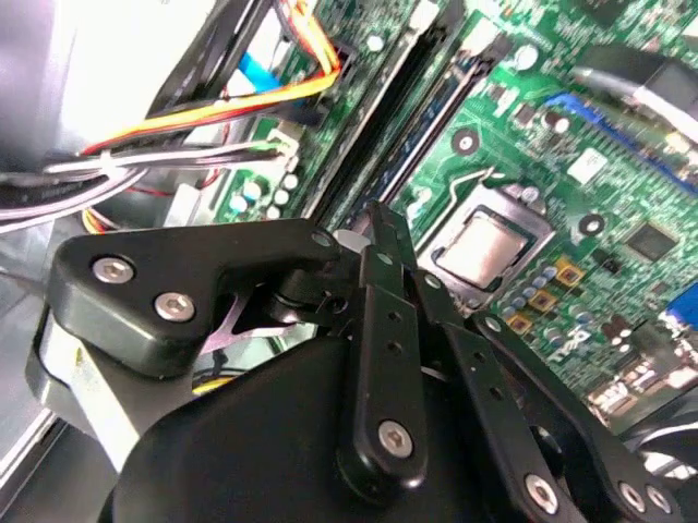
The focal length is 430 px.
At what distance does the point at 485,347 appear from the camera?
0.334 ft

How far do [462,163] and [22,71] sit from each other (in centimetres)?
20.2

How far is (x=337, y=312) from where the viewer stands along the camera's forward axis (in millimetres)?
115

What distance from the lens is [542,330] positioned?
0.777 ft

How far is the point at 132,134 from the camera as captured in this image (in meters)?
0.137

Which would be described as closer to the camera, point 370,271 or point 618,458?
point 618,458

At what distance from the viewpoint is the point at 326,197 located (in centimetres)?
19.9

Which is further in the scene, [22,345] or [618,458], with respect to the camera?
[22,345]

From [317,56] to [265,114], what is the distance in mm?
25

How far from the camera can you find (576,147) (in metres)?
0.184

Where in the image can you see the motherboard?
(611, 208)

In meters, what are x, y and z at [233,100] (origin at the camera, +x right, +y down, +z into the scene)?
(-0.036, -0.049, 0.135)

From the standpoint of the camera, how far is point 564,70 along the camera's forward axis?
0.552ft

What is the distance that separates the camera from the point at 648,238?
0.662 ft

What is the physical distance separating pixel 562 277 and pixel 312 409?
17.8 centimetres

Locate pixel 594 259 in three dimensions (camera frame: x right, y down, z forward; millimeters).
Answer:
(122, 1, 211)

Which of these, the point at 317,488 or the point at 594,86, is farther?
the point at 594,86

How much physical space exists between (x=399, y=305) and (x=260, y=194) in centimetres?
11.4
